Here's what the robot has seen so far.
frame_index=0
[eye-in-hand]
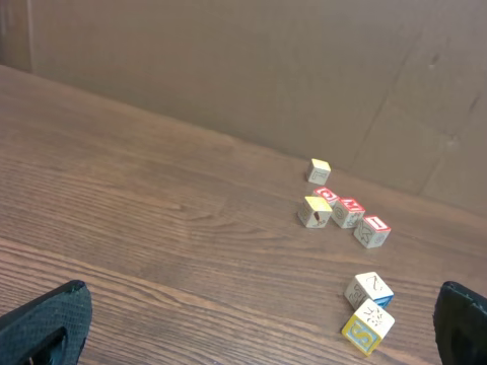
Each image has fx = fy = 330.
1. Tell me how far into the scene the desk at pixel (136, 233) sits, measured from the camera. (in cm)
34.4 centimetres
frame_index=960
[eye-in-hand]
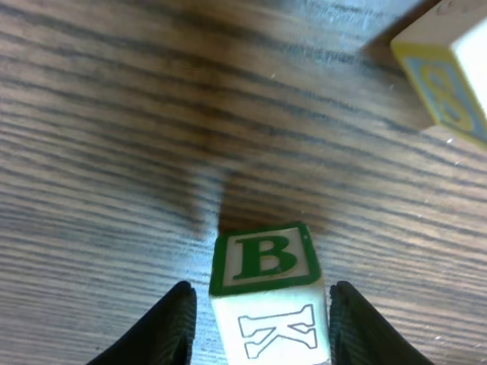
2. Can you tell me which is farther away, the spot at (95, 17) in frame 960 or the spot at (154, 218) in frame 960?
the spot at (154, 218) in frame 960
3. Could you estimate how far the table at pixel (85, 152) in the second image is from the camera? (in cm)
10.0 centimetres
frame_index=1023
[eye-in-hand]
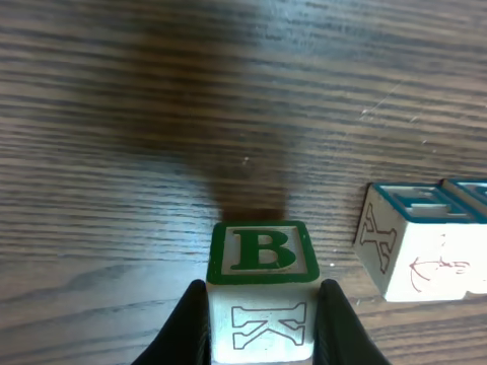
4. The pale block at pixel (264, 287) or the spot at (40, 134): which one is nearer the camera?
the pale block at pixel (264, 287)
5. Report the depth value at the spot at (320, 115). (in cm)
10.9 centimetres
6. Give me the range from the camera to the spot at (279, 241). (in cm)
10.1 centimetres
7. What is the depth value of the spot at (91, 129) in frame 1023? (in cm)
10.6 centimetres
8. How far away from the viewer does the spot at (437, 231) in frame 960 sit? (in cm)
10.9 centimetres
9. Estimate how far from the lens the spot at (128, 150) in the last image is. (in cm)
10.9 centimetres
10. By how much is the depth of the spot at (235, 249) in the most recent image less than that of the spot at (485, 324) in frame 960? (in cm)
2.9 centimetres
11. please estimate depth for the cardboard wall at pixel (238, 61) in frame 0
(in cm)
57.0 centimetres
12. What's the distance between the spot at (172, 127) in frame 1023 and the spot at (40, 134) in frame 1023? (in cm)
4.1 centimetres
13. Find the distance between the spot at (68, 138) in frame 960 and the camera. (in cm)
9.8 centimetres
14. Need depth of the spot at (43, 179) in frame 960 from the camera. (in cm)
10.4 centimetres
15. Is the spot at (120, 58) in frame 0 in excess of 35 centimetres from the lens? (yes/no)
yes
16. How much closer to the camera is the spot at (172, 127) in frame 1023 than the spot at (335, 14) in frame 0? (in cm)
40.0 centimetres
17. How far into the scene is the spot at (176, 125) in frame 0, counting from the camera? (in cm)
59.4 centimetres
